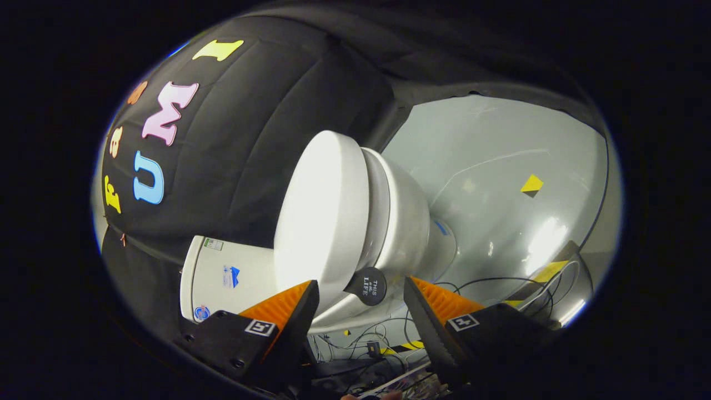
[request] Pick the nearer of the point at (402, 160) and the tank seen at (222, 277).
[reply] tank seen at (222, 277)
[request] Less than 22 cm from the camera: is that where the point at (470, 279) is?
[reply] no
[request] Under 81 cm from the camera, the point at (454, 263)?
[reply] yes
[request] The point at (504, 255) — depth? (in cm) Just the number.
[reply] 35.1
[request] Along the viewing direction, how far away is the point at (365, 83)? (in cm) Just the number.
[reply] 68.0
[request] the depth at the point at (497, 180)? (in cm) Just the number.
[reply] 41.0
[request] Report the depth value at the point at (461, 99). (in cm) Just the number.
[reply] 54.6
